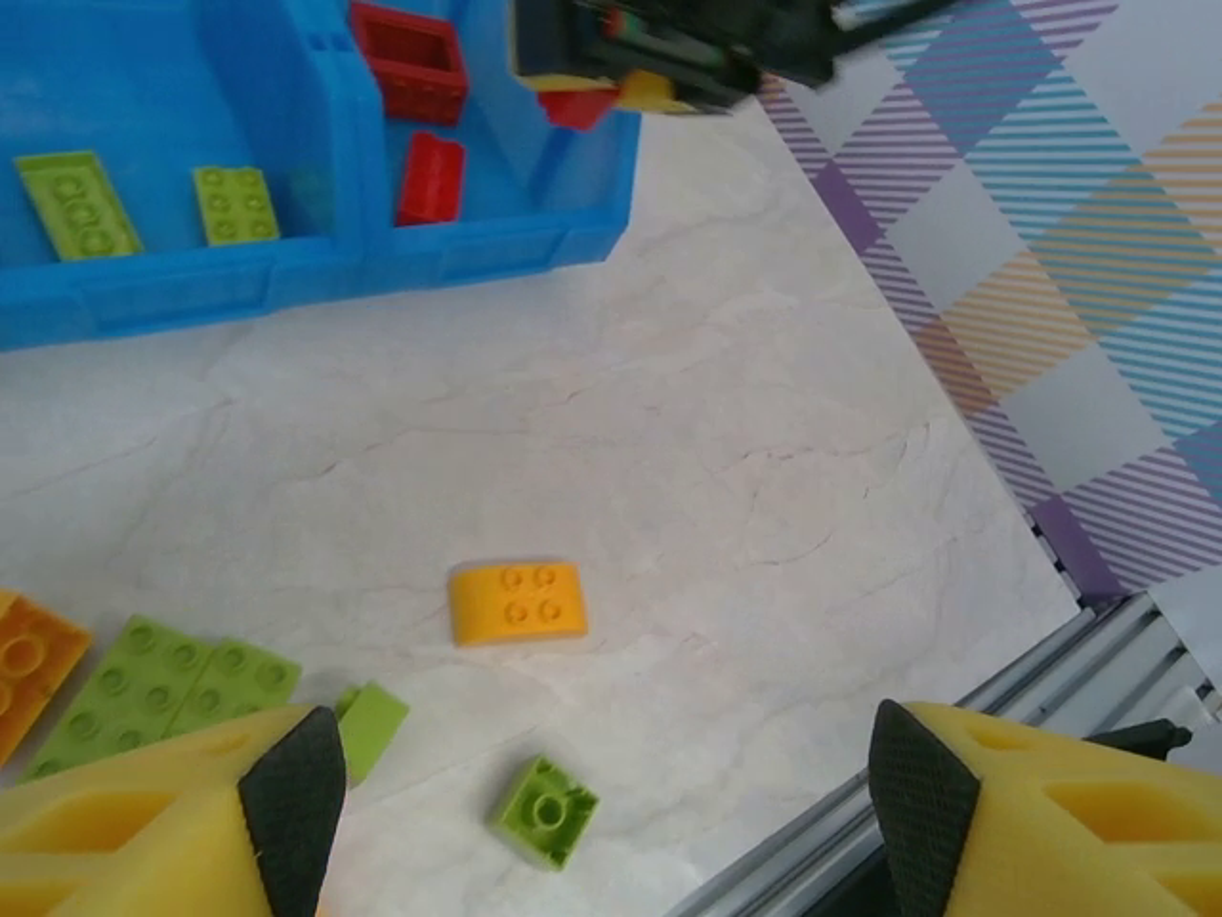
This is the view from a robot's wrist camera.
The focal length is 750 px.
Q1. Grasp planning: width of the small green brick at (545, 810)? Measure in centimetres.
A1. 3.5 centimetres

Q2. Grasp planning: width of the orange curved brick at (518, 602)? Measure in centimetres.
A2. 3.5 centimetres

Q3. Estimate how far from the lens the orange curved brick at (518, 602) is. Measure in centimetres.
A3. 33.0 centimetres

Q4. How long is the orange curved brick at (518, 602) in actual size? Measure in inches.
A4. 2.4 inches

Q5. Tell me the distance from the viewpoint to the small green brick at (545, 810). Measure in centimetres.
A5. 30.1 centimetres

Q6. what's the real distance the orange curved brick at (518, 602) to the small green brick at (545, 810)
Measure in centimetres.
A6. 8.5 centimetres

